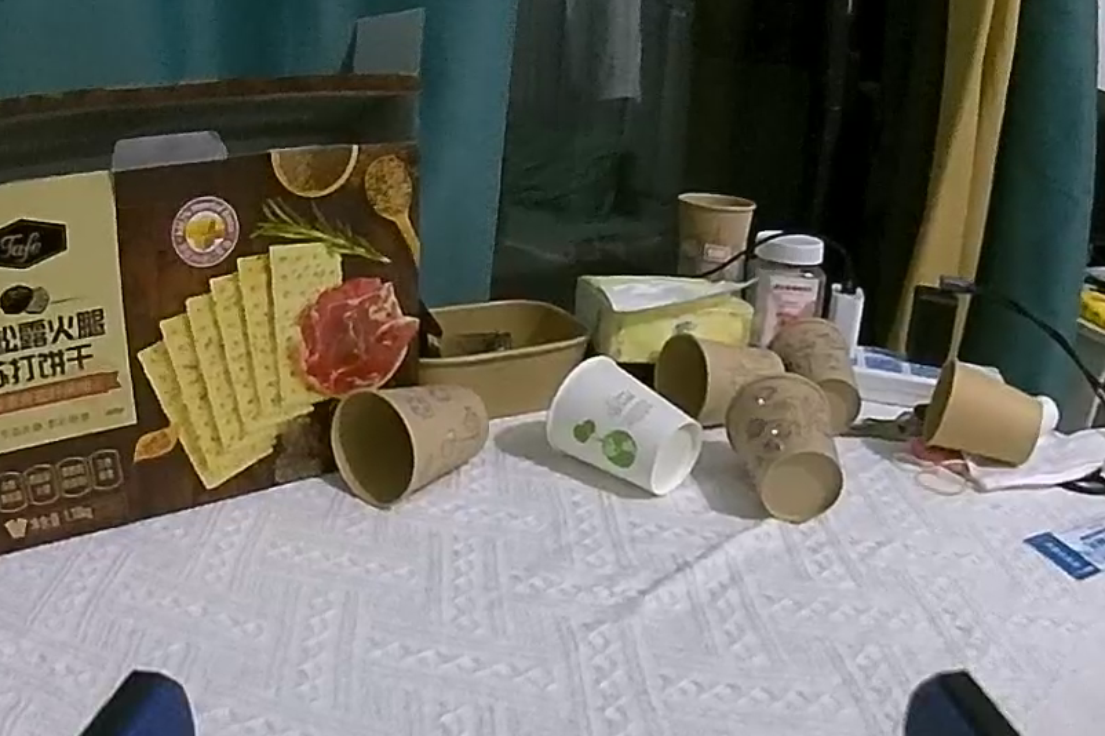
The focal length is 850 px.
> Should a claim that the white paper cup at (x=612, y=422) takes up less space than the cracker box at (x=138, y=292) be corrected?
No
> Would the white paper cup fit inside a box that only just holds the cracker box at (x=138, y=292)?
Yes
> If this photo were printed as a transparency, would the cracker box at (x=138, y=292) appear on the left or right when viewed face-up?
Left
